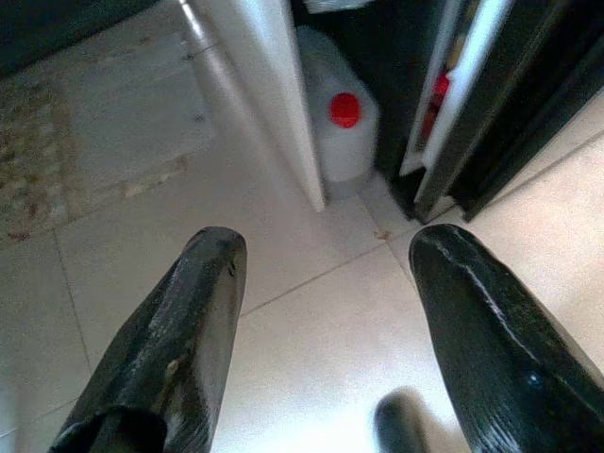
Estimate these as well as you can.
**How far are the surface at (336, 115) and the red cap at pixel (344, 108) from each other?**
1.4 cm

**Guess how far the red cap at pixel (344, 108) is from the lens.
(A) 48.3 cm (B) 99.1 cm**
(A)

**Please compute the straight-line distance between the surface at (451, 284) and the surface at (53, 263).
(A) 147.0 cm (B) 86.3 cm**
(B)

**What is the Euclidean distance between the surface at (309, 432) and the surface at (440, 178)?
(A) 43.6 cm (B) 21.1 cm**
(A)

